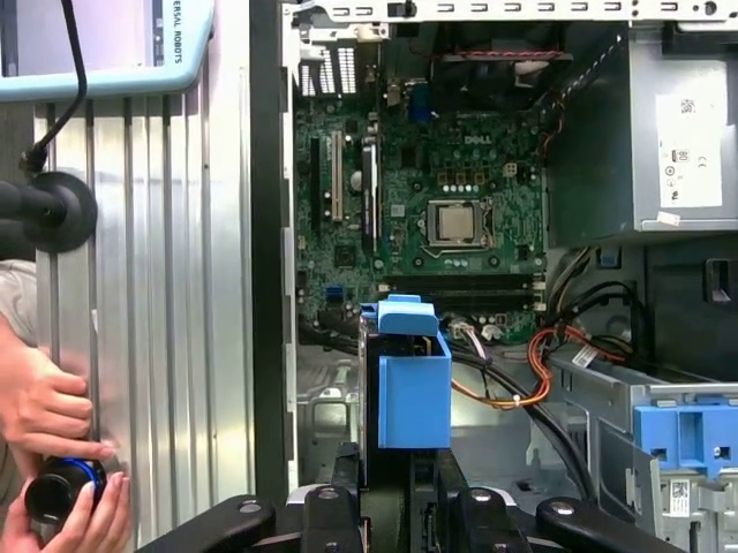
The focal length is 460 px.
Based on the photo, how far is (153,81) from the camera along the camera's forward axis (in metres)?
0.43

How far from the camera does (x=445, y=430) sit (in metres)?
0.12

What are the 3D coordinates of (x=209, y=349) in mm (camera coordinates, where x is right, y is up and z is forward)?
(-163, -69, 464)

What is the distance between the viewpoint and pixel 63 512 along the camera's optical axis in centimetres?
41.6

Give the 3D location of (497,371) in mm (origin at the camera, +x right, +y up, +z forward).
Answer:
(107, -75, 382)

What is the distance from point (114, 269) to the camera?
46.5 centimetres

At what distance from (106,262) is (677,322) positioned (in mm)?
554

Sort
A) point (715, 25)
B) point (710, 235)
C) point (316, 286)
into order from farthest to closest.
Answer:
point (316, 286)
point (710, 235)
point (715, 25)

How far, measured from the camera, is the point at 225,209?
465 mm

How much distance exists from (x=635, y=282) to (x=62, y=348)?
0.59 metres

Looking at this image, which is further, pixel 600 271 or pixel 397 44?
pixel 600 271

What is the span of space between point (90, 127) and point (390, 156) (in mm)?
311

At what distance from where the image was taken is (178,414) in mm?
464

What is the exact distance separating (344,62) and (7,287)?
25.54 inches

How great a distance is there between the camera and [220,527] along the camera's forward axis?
9.5cm

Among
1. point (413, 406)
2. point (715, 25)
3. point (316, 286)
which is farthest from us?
point (316, 286)

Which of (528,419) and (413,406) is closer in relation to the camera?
(413,406)

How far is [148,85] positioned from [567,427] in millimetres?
497

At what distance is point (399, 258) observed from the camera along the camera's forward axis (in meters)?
0.45

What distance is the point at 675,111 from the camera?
0.31m

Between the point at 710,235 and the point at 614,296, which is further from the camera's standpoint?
the point at 614,296

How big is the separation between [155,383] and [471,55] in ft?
1.37

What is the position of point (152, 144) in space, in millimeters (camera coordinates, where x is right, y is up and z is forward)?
(-223, 142, 466)
